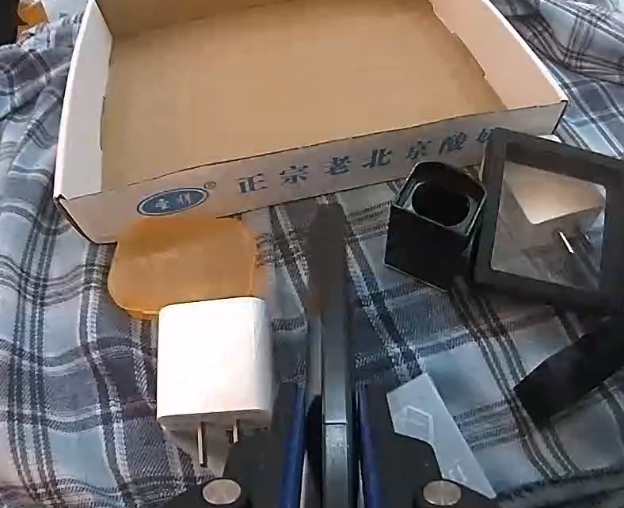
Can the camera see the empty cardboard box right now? yep
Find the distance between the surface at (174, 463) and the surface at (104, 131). 190mm
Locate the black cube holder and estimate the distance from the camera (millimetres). (434, 230), 175mm
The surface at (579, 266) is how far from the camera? 194mm
